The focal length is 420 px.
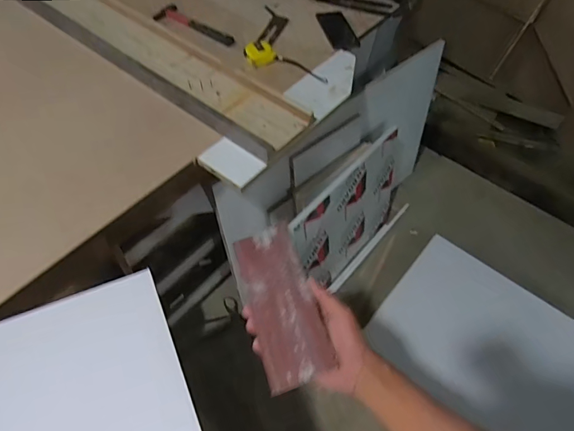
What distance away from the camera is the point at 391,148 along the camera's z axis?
1551 millimetres

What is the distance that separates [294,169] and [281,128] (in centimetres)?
35.9

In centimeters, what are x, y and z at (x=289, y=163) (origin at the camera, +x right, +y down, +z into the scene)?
(0.7, -15.1, 122.6)

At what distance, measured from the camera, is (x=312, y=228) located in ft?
4.23

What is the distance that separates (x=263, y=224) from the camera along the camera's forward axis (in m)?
1.29

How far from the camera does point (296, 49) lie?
1165 millimetres

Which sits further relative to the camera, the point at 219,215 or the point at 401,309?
the point at 401,309

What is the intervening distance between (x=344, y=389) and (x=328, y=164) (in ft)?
3.08

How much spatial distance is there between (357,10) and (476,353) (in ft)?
4.08

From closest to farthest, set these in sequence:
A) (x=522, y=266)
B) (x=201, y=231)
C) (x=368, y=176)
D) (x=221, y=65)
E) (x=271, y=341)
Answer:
1. (x=271, y=341)
2. (x=221, y=65)
3. (x=201, y=231)
4. (x=368, y=176)
5. (x=522, y=266)

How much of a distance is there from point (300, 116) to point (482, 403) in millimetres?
1212

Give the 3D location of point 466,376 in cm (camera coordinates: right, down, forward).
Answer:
(64.1, 57.4, 148.6)

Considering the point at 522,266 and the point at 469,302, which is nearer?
the point at 469,302

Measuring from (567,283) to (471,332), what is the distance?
0.53 meters

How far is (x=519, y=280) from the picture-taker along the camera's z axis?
179.7cm

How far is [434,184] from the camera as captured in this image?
2016mm

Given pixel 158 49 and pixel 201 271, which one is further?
pixel 201 271

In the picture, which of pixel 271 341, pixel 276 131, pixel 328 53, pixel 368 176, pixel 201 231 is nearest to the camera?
pixel 271 341

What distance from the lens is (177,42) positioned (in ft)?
3.53

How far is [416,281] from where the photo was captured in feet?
5.37

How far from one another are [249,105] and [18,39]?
0.62 m

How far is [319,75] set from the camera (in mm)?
1056

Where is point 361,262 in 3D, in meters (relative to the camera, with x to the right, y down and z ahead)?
(0.317, 0.196, 1.767)
